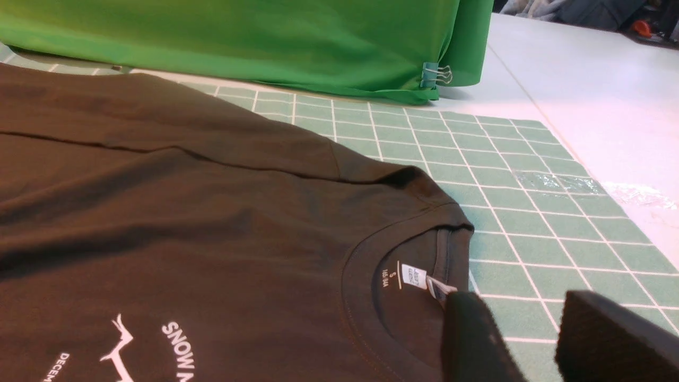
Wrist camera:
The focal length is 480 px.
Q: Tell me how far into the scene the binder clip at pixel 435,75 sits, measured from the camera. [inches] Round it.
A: 24 inches.
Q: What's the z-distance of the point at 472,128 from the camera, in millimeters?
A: 578 millimeters.
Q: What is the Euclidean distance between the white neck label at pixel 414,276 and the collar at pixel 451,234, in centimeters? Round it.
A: 6 centimeters.
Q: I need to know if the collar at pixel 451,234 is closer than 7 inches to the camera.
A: No.
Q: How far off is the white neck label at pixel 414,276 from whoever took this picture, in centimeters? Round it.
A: 33 centimeters.
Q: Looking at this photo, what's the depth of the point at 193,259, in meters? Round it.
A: 0.32 meters.
